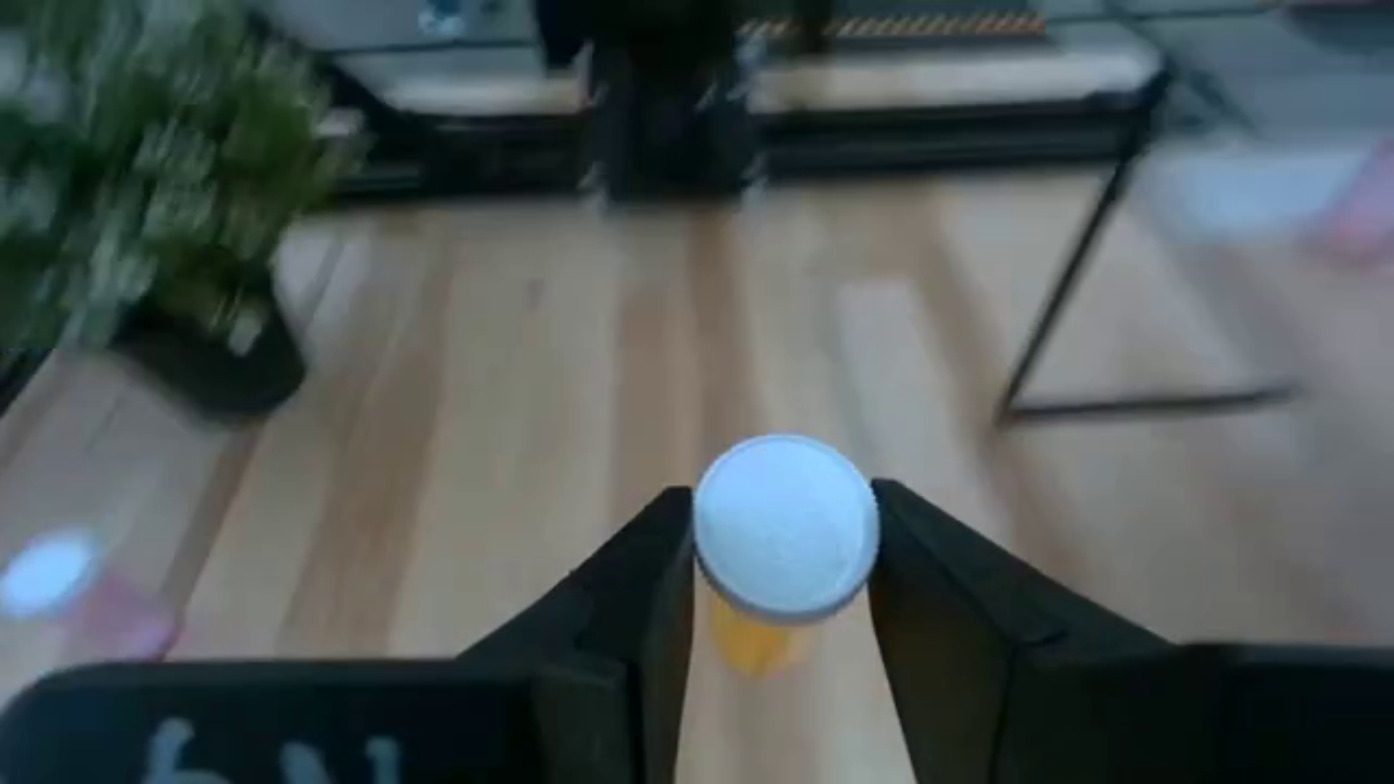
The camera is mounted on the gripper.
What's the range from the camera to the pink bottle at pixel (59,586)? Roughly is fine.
24 cm
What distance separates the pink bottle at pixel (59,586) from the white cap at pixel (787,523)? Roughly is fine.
28 cm
